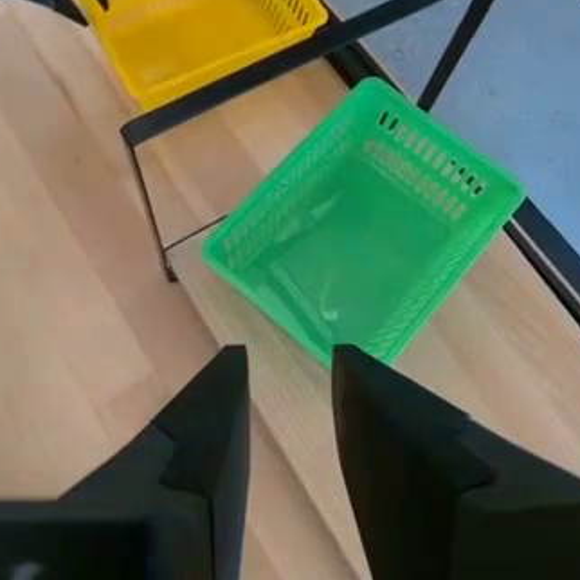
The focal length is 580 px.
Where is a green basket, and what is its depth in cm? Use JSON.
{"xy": [348, 245], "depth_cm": 38.5}
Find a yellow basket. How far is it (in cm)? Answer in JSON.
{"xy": [213, 8], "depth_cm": 47.7}
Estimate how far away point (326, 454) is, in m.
0.333
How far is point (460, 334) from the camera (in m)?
0.379
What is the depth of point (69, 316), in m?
0.394
